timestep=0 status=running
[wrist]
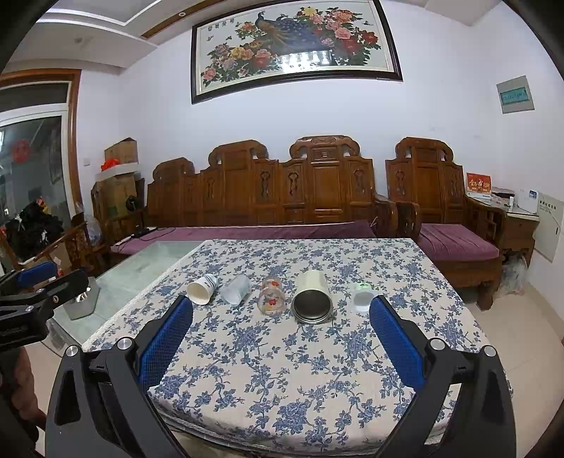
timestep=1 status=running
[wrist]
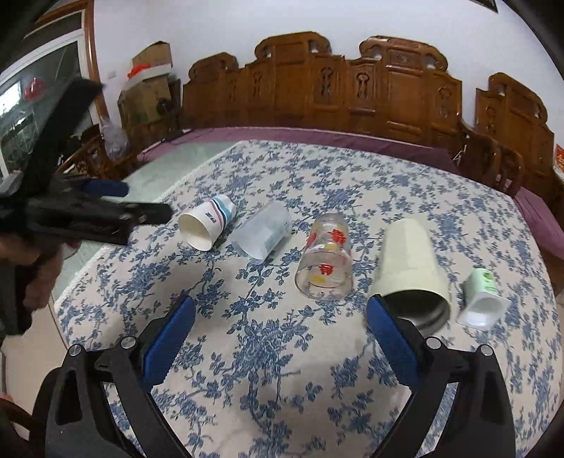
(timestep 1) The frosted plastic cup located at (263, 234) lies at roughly 0.3 m from the camera.
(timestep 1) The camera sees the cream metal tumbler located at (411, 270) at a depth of 0.2 m.
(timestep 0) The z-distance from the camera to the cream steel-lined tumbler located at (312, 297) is 0.5 m.
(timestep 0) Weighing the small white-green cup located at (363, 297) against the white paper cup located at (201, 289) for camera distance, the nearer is the small white-green cup.
